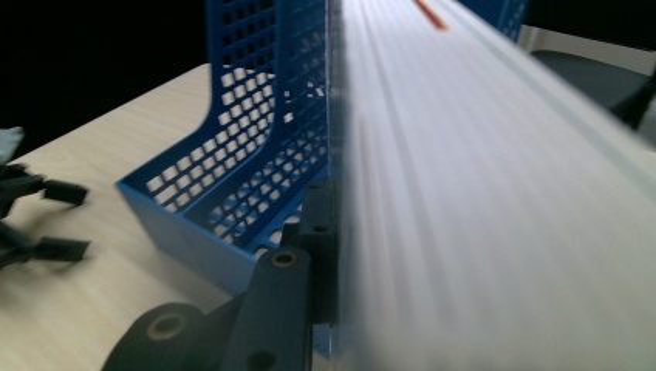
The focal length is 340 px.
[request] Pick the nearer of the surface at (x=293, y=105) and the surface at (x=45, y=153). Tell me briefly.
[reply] The surface at (x=293, y=105) is closer.
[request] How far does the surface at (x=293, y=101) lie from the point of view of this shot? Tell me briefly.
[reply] Around 32.0 cm.
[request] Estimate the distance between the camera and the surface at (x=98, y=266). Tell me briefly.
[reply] 32.8 cm.
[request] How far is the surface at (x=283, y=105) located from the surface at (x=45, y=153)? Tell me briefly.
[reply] About 41.5 cm.
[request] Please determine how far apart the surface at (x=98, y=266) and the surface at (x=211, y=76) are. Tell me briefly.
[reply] Close to 21.8 cm.
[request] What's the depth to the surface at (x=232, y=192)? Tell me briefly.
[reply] It's about 29.4 cm away.
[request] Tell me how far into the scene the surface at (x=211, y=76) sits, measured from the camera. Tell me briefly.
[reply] Around 33.2 cm.
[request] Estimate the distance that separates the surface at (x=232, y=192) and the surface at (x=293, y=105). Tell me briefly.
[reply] The distance is about 10.0 cm.
